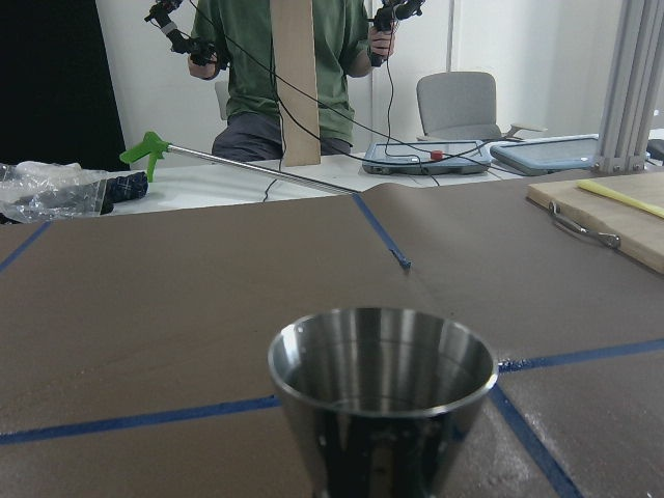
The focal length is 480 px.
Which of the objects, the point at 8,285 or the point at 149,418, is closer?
the point at 149,418

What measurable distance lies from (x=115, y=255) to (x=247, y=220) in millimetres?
145

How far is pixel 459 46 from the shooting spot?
2.54 metres

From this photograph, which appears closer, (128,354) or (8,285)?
(128,354)

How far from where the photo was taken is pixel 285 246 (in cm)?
48.4

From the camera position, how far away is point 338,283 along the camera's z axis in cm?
41.0

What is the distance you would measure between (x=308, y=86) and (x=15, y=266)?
2.891 feet

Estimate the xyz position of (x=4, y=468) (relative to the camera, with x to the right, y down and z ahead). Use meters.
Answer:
(-0.170, 0.112, 0.248)

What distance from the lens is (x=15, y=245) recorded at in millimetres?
519

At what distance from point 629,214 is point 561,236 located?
75 mm

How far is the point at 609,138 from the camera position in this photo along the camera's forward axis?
67.9 cm

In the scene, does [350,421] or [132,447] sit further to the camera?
[132,447]

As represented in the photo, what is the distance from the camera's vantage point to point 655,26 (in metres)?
0.61

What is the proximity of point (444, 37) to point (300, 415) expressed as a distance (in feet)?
8.79

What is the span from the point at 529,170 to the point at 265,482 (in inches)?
35.70

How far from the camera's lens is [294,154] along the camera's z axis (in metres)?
1.25

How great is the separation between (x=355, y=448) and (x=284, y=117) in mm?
1132

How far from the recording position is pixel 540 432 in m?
0.25

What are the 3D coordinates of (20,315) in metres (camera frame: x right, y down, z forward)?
(-0.250, 0.051, 0.385)

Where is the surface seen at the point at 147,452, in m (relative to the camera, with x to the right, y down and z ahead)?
(-0.097, 0.106, 0.253)

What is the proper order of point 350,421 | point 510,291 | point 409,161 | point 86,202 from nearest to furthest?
point 350,421 → point 510,291 → point 86,202 → point 409,161

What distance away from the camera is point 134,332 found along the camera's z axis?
357 mm

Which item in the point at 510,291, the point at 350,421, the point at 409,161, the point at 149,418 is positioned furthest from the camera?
the point at 409,161
